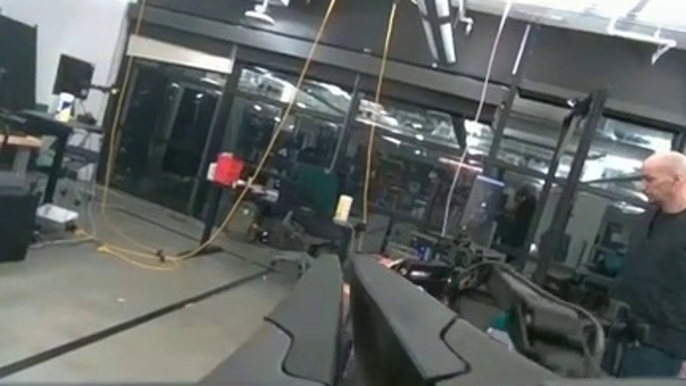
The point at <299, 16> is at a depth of 5.12 m.
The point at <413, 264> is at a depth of 2.13 m.
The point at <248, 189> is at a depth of 4.96 m.
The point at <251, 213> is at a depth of 5.17 m.
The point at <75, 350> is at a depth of 2.63 m.
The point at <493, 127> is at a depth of 4.86 m.
